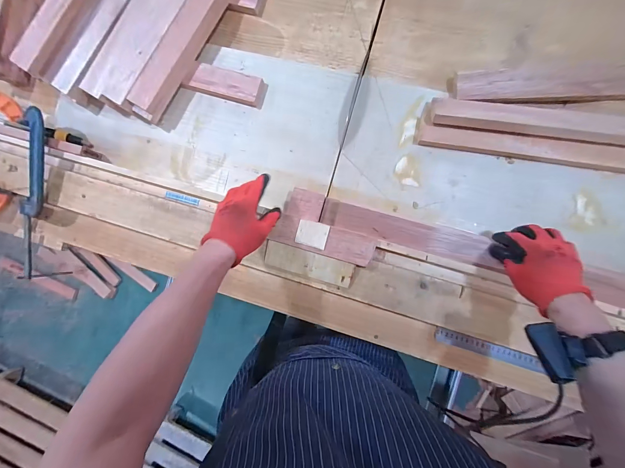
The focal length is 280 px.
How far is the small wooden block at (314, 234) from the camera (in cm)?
53.1
